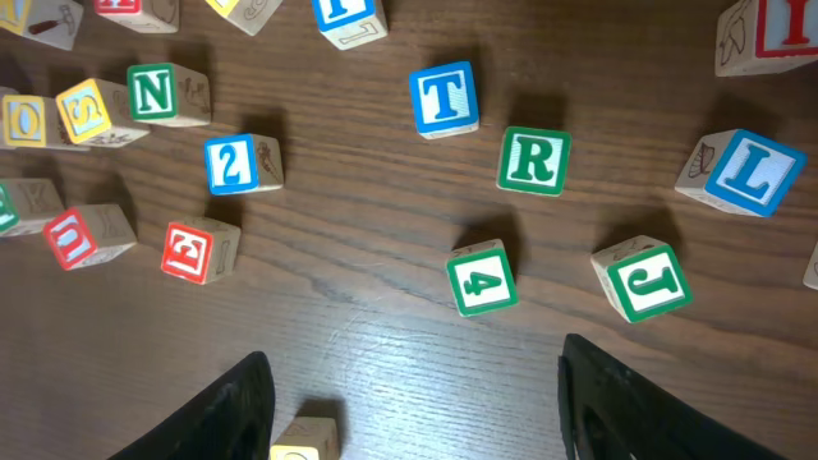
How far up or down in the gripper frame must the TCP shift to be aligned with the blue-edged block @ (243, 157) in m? up: 0.013 m
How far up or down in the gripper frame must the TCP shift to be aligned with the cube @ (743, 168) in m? up: 0.021 m
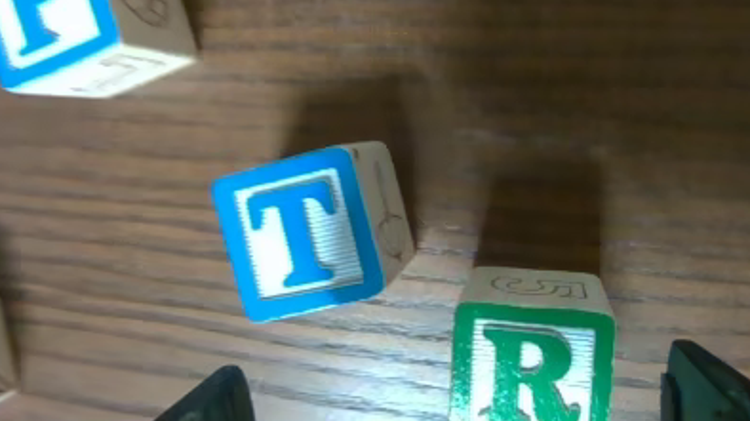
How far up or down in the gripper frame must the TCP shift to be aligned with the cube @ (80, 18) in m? up: 0.050 m
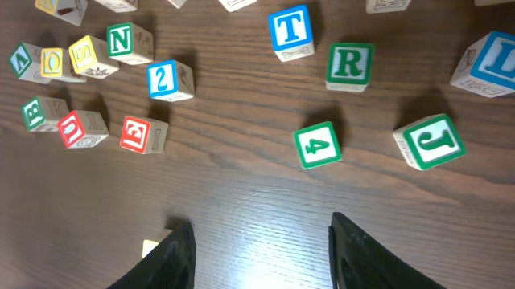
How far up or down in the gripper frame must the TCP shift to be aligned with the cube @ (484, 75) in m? up: 0.042 m
